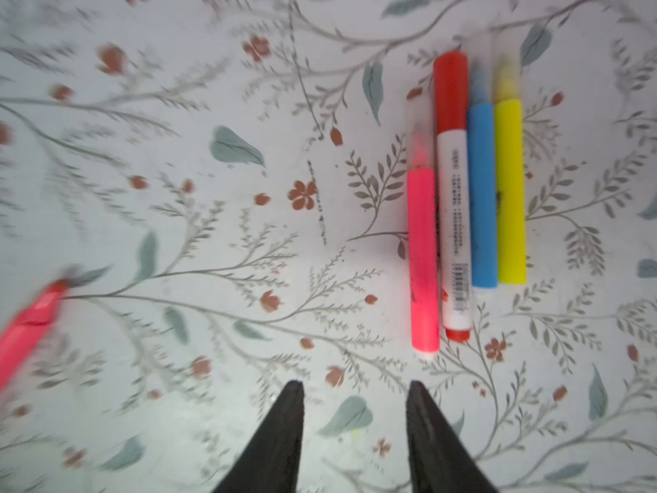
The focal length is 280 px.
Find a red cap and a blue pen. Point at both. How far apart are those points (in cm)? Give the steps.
Red cap: at (452, 84), depth ~ 14.6 cm
Blue pen: at (482, 110), depth ~ 14.7 cm
Difference in the image plane ~ 2.0 cm
Depth difference = 14.7 - 14.6 = 0.1 cm
Straight-line distance = sqrt(difference in the image plane**2 + depth difference**2) = sqrt(2.0**2 + 0.1**2) = 2.0 cm
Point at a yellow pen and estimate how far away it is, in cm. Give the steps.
Position in the image: (512, 255)
Opposite edges: (506, 44), (512, 283)
Size in pixels = sqrt((512 - 506)**2 + (283 - 44)**2) = 239 px
Physical size ~ 12.8 cm
Distance from the camera = focal length * physical size / size in pixels = 280 * 12.8 / 239 = 15.0 cm
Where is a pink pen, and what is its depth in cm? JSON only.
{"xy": [421, 218], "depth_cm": 15.0}
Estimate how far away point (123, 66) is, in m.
0.153
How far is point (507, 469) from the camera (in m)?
0.167
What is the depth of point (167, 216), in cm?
15.6
